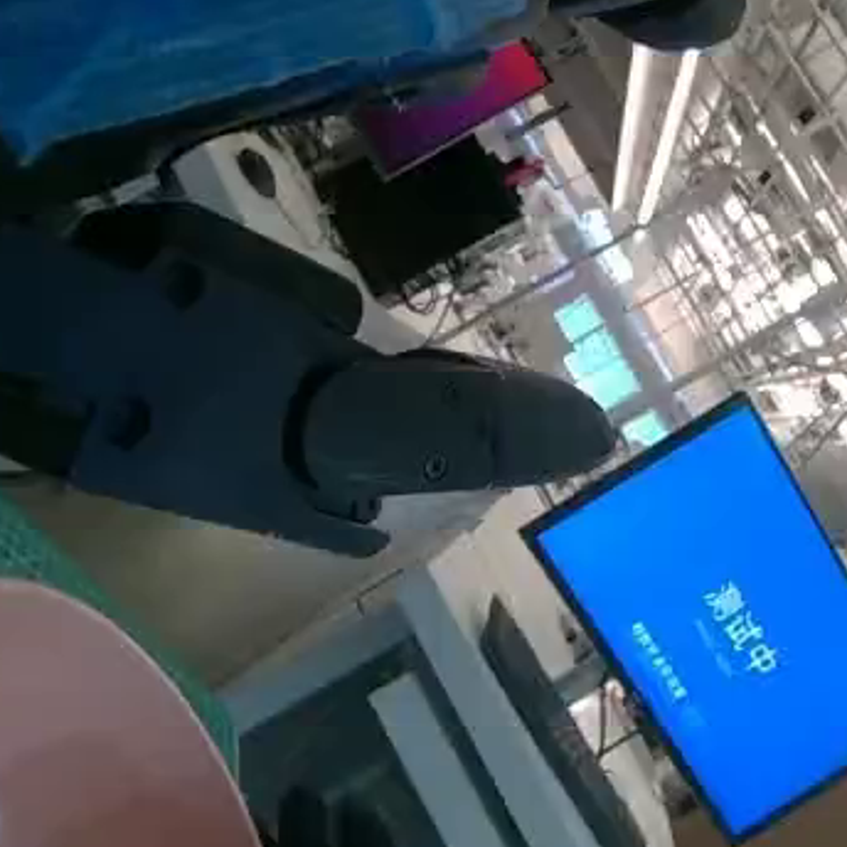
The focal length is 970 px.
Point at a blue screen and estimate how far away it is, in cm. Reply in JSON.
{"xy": [725, 611], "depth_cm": 121.2}
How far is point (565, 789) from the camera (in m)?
1.077
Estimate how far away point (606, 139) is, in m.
5.449
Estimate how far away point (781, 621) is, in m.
1.217
